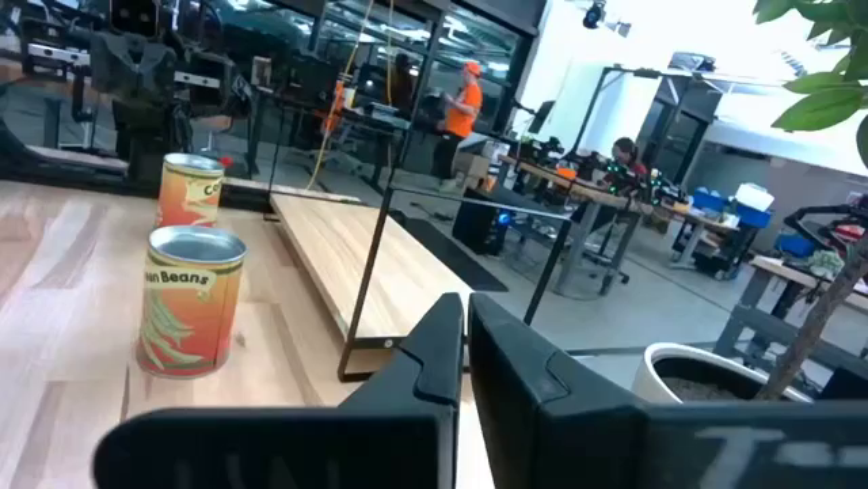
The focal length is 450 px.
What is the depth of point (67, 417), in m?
0.270
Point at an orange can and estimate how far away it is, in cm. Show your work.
Position in the image: (197, 253)
Edge pixels: (179, 376), (200, 227)
Size in the image = sqrt((200 - 179)**2 + (376 - 227)**2) = 150 px
Physical size ~ 11.2 cm
Distance from the camera = focal length * physical size / size in the image = 450 * 11.2 / 150 = 33.6 cm
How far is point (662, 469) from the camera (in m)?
0.036
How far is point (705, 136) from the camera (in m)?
4.562
